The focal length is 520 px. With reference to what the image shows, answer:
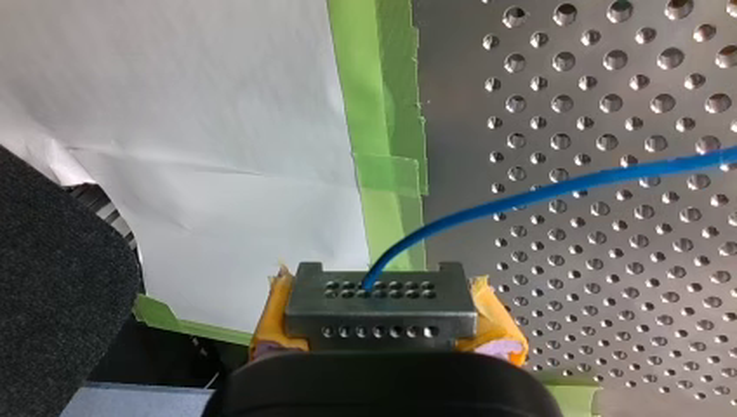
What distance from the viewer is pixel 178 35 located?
0.30m

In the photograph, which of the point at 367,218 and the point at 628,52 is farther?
the point at 367,218

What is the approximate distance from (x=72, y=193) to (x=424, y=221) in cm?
35.2

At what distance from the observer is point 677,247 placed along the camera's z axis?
10.59 inches

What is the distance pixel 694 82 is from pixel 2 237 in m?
0.48

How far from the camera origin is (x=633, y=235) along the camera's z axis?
273 millimetres

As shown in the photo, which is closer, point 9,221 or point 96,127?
point 96,127

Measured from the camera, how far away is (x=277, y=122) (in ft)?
1.02

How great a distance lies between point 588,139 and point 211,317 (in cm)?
38.8

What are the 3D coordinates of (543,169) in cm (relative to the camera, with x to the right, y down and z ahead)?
(8.7, -2.7, 26.5)

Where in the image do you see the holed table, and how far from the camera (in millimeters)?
[607,86], 226 millimeters

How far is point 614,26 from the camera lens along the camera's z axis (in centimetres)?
20.9

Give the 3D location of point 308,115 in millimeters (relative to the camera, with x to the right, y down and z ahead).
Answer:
(-35, -61, 296)

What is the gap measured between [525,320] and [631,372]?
0.254 feet

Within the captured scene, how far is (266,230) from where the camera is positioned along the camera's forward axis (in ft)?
1.27

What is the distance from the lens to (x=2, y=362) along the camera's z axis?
0.40m

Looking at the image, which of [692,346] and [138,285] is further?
[138,285]

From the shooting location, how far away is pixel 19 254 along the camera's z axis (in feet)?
1.41
